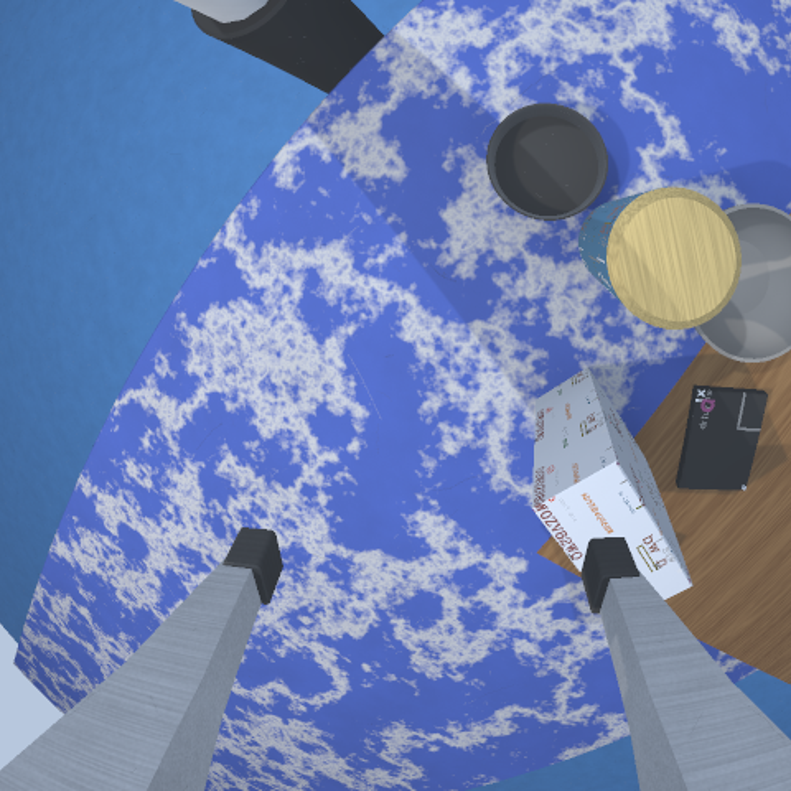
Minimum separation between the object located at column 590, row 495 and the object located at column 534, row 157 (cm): 9
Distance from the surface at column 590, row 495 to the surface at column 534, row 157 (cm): 20
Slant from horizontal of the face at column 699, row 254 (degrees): 0
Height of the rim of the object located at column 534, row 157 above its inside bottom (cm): 2
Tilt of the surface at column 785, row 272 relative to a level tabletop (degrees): 44
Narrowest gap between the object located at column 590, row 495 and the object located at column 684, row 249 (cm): 5
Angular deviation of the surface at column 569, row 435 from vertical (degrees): 0
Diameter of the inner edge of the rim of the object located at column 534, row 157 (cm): 7
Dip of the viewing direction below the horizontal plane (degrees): 65
